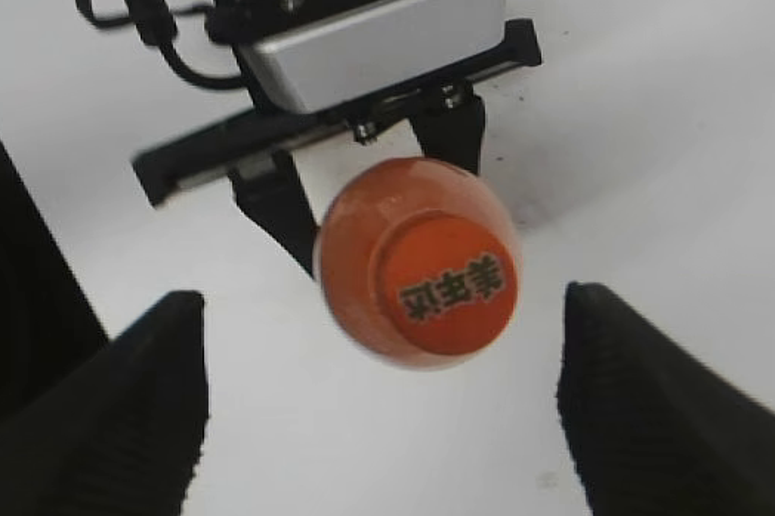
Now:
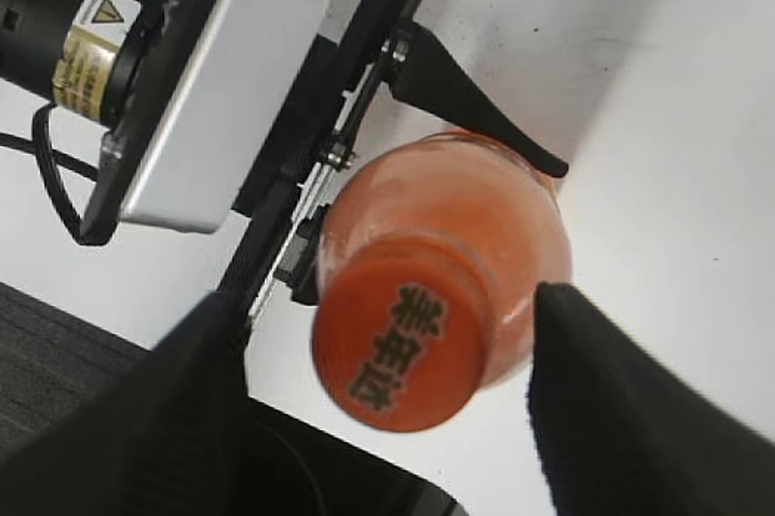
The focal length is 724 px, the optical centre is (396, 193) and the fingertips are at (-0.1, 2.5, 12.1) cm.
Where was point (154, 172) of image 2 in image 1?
[309, 42]
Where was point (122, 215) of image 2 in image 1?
[257, 47]
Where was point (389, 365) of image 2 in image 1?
[442, 295]
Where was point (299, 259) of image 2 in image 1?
[259, 175]
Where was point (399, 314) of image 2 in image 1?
[472, 269]
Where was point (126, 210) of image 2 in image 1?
[264, 47]
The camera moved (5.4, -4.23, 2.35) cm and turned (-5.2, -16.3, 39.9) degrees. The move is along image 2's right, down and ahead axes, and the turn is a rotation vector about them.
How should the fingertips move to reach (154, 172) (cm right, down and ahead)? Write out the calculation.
In image 1: (309, 42)
Lens distortion: small
Without the rotation = (309, 42) rotated by (5.2, 16.3, -39.9) degrees = (400, 2)
Shift in x = 400 - 154 = 246 px
Pixels from centre = 400 - 396 = 4 px
Depth = (focal length * move right - pixels from centre * move ahead) / shift = (724 * 5.4 - 4 * 2.35) / 246 = (3909.6 - 9.4) / 246 = 3900.2 / 246 = 15.9 cm
Right of the camera = (x - centre x) * depth / focal length = (154 - 396) * 15.9 / 724 = -5.3 cm
Down from the camera = (y - centre y) * depth / focal length = (172 - 193) * 15.9 / 724 = -0.5 cm
Offset = (right, down, depth) - fingertips = (-5.3, -0.5, 15.9) - (-0.1, 2.5, 12.1) = (-5.2, -3.0, 3.8) cm
Is that point where the fingertips would close? no
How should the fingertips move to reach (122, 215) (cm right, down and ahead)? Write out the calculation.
In image 1: (257, 47)
Lens distortion: small
Without the rotation = (257, 47) rotated by (5.2, 16.3, -39.9) degrees = (366, 42)
Shift in x = 366 - 122 = 244 px
Pixels from centre = 366 - 396 = -30 px
Depth = (focal length * move right - pixels from centre * move ahead) / shift = (724 * 5.4 - (-30) * 2.35) / 244 = (3909.6 - (-70.5)) / 244 = 3980.1 / 244 = 16.3 cm
Right of the camera = (x - centre x) * depth / focal length = (122 - 396) * 16.3 / 724 = -6.2 cm
Down from the camera = (y - centre y) * depth / focal length = (215 - 193) * 16.3 / 724 = 0.5 cm
Offset = (right, down, depth) - fingertips = (-6.2, 0.5, 16.3) - (-0.1, 2.5, 12.1) = (-6.1, -2.0, 4.2) cm
Is that point where the fingertips would close? no
